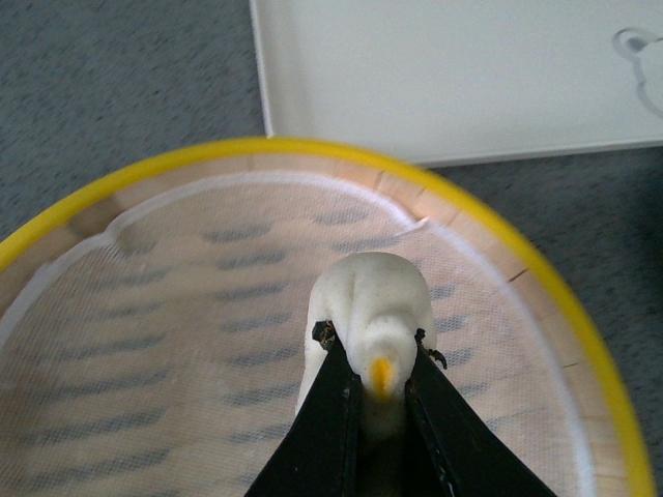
Compute the depth of point [464, 439] in camera coordinates. Measure in centimeters. A rough figure will do.
6 cm
Figure out whether point [483, 261] or point [103, 32] is nearer the camera.
point [483, 261]
What depth does the camera see point [148, 246] at, in centimeters? A rough figure will do.
16 cm
Is point [357, 273] set back farther from the camera than point [320, 201]? Return a boolean.
false
